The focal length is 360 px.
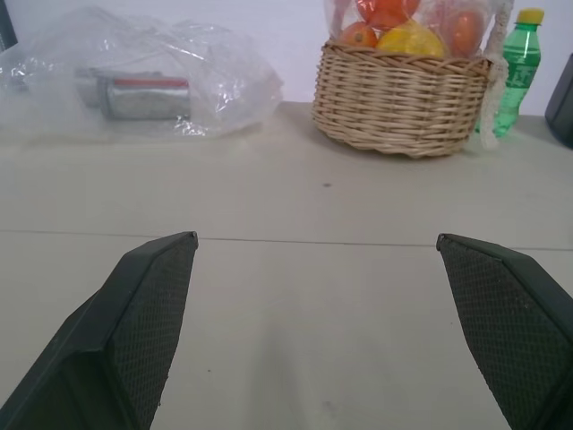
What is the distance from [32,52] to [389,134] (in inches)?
15.19

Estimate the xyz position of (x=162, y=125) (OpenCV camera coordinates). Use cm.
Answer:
(-15.1, -11.1, 42.7)

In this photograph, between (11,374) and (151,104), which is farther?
(151,104)

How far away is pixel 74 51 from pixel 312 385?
0.441m

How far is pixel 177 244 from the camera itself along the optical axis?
3.49 inches

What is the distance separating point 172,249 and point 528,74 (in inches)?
20.85

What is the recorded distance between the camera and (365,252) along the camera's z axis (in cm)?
24.8

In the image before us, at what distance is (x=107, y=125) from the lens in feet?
1.376

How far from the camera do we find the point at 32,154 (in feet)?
1.181

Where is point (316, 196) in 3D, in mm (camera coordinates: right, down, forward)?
(26, -18, 321)

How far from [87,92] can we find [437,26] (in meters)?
0.396

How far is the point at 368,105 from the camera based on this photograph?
1.205 feet

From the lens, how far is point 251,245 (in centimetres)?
25.0

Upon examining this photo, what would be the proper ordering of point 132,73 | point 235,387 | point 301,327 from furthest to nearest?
1. point 132,73
2. point 301,327
3. point 235,387

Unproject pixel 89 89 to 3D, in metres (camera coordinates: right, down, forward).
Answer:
(-0.232, -0.150, 0.409)

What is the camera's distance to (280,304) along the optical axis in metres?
0.202

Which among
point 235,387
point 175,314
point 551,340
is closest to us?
point 551,340

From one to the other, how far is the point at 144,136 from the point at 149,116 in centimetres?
4.4

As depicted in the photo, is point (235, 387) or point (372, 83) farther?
point (372, 83)

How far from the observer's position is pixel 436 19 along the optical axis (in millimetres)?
359

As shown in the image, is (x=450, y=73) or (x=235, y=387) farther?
(x=450, y=73)

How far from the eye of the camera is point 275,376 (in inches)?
6.48

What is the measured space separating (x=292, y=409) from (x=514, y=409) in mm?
103
